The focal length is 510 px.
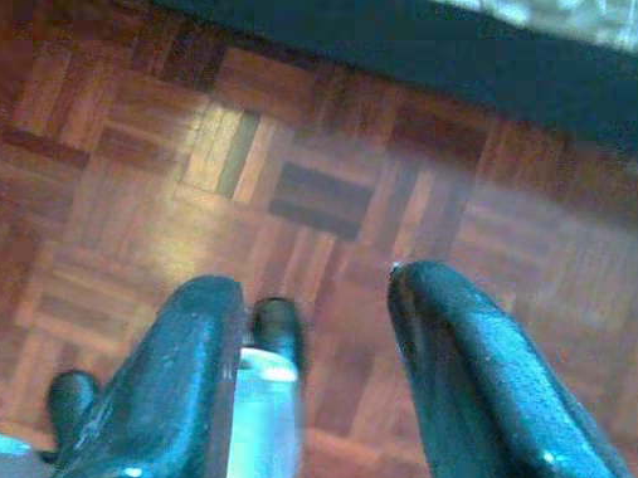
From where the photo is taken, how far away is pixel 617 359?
67.7cm

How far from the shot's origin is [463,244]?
0.685 metres

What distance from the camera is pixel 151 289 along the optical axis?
0.694 m

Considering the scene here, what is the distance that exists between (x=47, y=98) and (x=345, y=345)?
0.542 metres

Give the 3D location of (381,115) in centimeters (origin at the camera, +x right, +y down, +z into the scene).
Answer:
(8.5, -16.8, 69.6)

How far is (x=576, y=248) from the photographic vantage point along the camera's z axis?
68.3cm

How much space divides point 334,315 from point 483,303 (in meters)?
0.616

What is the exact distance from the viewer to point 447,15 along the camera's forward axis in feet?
1.646

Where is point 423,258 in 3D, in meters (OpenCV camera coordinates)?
(0.140, 0.027, 0.685)

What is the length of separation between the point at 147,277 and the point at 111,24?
0.358 metres

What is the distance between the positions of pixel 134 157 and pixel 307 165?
0.242 metres

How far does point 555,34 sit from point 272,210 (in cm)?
38.8

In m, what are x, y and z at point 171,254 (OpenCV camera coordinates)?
(-0.203, 0.022, 0.696)

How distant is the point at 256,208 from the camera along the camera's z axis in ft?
2.284

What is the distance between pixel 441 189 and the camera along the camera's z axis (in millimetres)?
690

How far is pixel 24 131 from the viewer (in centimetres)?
71.6

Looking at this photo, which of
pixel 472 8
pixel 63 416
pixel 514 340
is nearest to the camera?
pixel 514 340

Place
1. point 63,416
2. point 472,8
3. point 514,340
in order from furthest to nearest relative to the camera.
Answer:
point 63,416
point 472,8
point 514,340

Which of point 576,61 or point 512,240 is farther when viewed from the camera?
point 512,240

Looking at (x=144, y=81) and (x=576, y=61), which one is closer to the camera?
(x=576, y=61)

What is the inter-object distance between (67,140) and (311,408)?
504 millimetres

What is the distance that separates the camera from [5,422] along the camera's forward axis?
0.696 m

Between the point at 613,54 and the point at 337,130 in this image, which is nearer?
the point at 613,54
